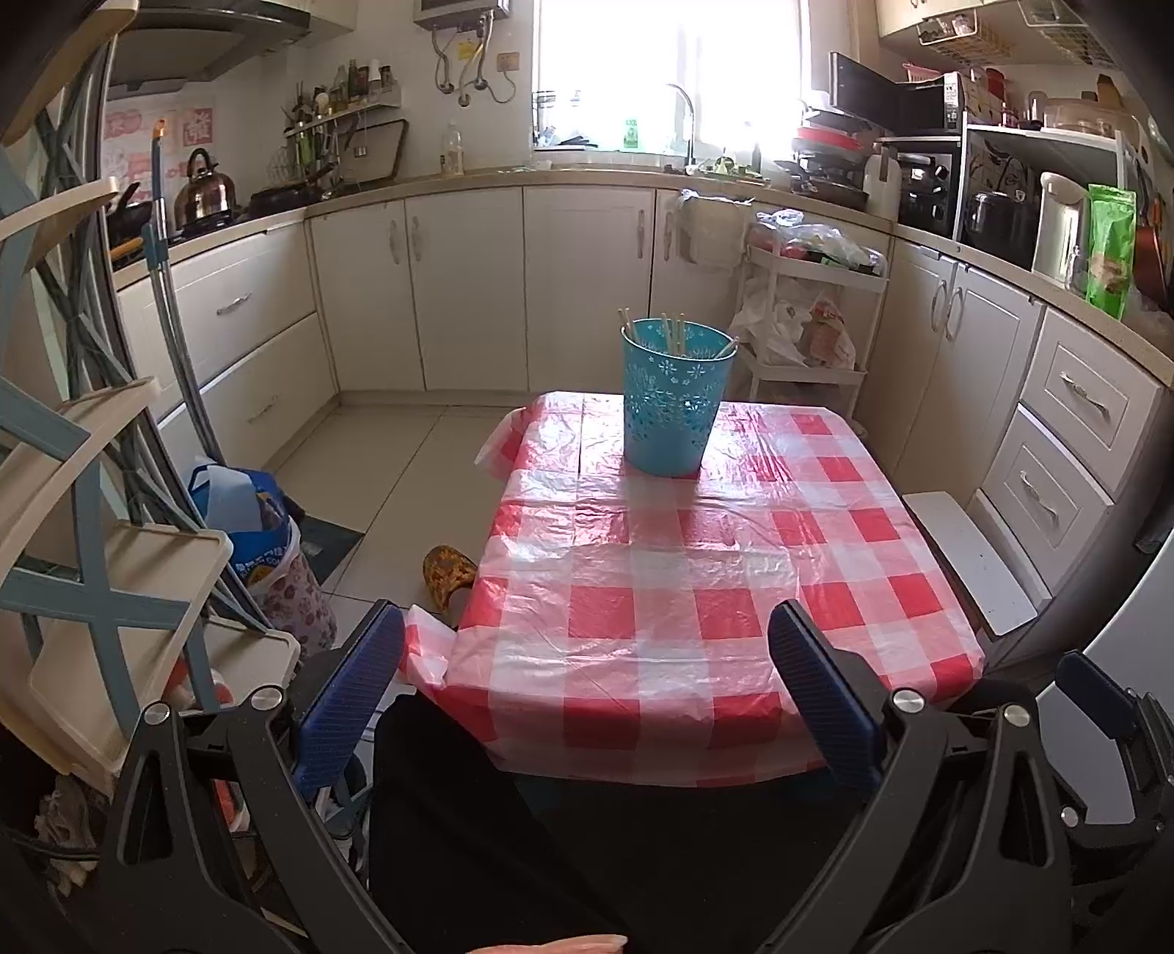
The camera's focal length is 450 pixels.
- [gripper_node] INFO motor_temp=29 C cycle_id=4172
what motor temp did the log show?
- 29 C
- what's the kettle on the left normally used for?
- boiling water
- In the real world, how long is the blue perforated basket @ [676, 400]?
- approx. 199 mm
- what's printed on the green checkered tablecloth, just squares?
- just squares, but it's red and white, not green
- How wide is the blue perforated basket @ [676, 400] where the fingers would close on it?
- approx. 110 mm
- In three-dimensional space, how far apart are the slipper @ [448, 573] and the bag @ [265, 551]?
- approx. 363 mm
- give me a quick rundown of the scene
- A kitchen with white cabinets along three sides and a bright window over the sink. A low table with a checkered plastic cover is in front, holding a perforated bin with some thin sticks in it. There's a folding shelf on the left, a stove with a kettle behind it, and a cluttered counter on the right.
